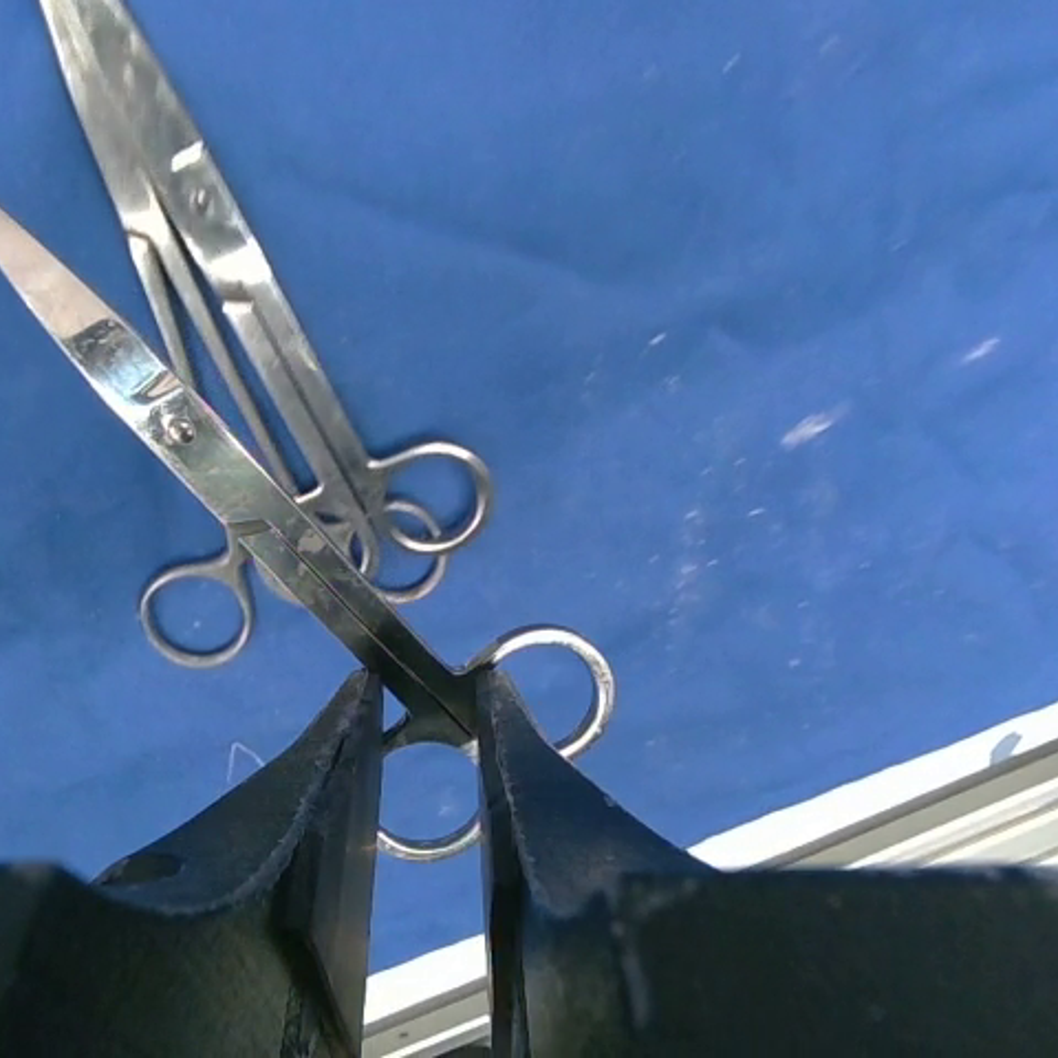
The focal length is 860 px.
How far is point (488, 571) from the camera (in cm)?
20.2
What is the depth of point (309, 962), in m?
0.06
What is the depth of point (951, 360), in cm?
20.0
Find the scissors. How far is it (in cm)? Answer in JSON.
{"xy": [166, 186], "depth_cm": 14.5}
